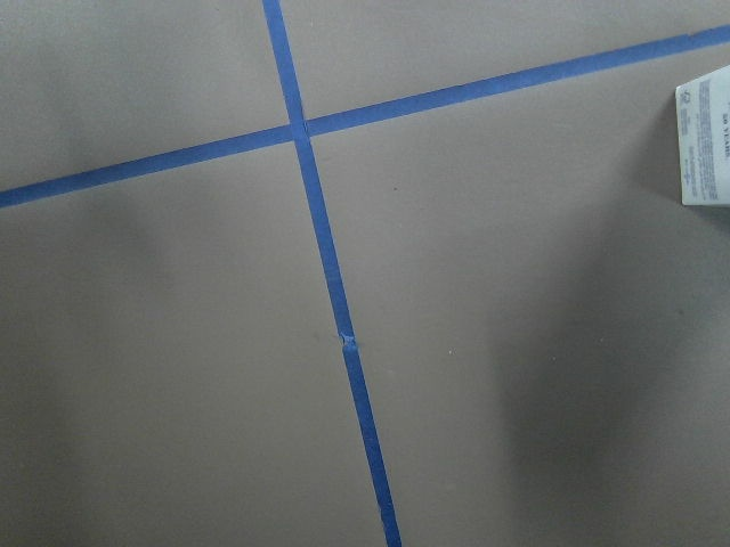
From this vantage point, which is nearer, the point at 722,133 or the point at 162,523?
the point at 722,133

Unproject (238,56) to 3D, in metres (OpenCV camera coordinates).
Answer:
(-0.075, -0.131, 0.316)

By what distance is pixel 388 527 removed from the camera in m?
0.353

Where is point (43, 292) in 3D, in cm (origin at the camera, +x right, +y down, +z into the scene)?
(-20.7, 1.0, 34.0)

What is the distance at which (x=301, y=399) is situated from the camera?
0.343 m

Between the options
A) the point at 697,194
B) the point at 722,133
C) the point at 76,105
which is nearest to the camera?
the point at 722,133

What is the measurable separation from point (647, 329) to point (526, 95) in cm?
16.2

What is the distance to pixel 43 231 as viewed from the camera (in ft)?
1.099

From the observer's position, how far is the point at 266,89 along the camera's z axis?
31.8cm

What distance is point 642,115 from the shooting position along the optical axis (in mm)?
311

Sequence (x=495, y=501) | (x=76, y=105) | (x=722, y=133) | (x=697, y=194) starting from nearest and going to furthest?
(x=722, y=133) < (x=697, y=194) < (x=76, y=105) < (x=495, y=501)

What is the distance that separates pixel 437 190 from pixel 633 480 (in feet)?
0.741

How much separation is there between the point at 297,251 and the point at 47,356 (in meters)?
0.179

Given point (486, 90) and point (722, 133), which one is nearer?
point (722, 133)

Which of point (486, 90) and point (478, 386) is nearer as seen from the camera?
point (486, 90)

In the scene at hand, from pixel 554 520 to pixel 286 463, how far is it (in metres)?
0.180

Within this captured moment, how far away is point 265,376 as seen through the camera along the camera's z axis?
13.46 inches

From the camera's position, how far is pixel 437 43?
31.0cm

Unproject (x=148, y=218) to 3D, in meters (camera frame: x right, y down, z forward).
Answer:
(-0.135, -0.036, 0.331)

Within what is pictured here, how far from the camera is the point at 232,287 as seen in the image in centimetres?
33.5

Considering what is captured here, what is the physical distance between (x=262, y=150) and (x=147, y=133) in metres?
0.072

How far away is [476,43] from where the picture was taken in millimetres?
310

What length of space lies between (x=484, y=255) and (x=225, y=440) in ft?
0.675
